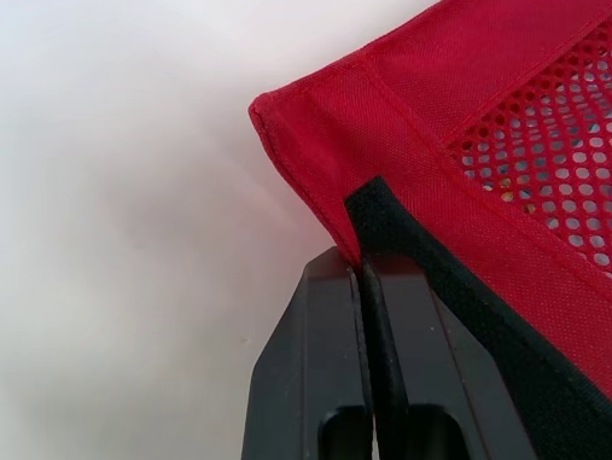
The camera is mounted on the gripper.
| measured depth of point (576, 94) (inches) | 4.8 |
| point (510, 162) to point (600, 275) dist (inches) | 1.3 |
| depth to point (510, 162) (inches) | 4.4 |
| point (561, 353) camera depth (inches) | 3.6 |
